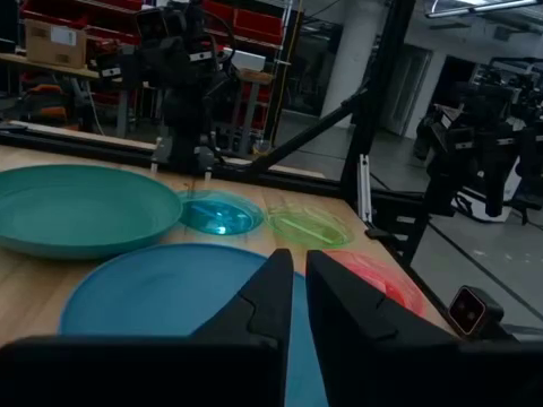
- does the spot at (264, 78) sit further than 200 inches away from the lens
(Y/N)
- N
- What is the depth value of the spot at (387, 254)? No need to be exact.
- 62 centimetres
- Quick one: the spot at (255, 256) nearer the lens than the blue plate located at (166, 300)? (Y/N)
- N
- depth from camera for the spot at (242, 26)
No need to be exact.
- 354 centimetres
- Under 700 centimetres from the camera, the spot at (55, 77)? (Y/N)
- Y
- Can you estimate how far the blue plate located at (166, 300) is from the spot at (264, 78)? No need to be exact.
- 264 centimetres
